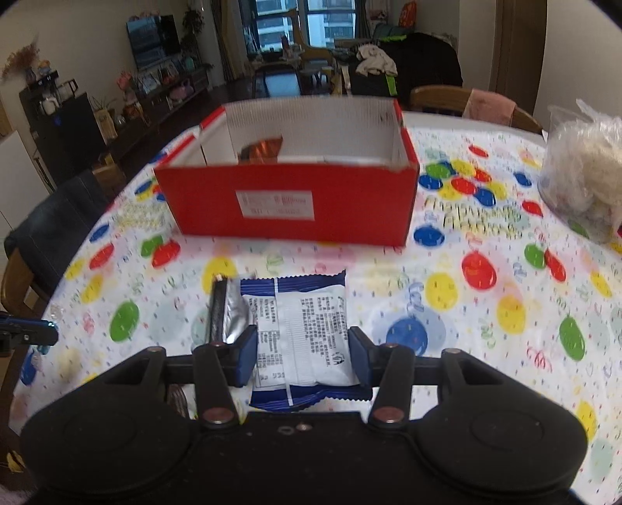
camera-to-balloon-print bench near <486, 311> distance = 0.247m
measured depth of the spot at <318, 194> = 0.275m
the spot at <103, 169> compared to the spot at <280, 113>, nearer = The spot at <280, 113>
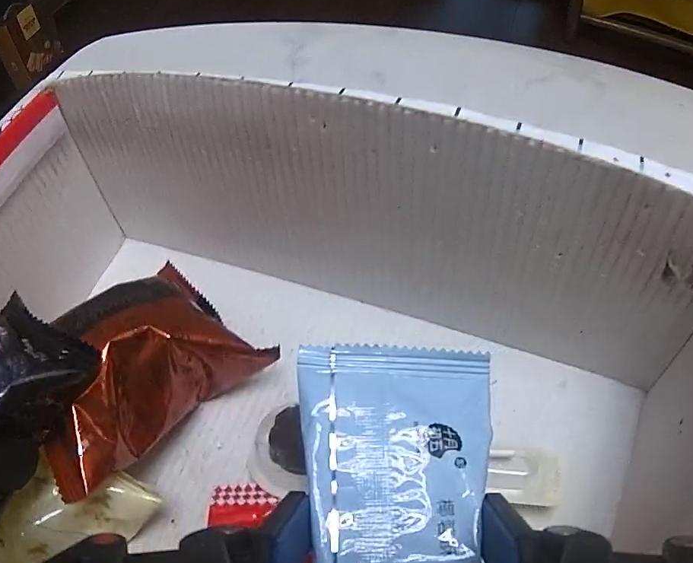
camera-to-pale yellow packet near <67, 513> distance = 0.174m
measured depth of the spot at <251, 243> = 0.256m
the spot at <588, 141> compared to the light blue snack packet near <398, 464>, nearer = The light blue snack packet near <398, 464>
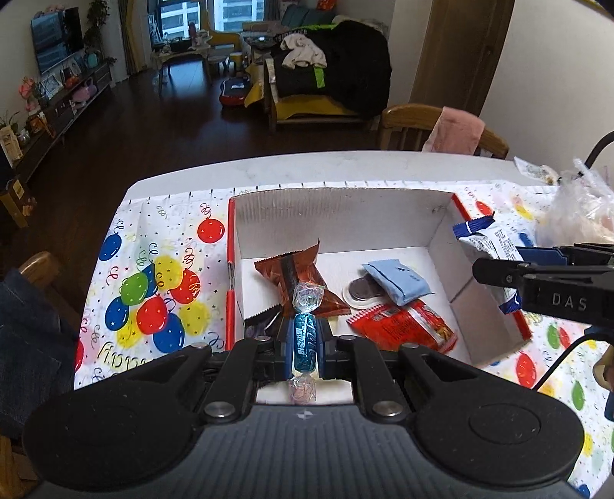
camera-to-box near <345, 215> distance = 0.343m
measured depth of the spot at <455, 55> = 1.652m
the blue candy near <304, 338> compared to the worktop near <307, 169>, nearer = The blue candy
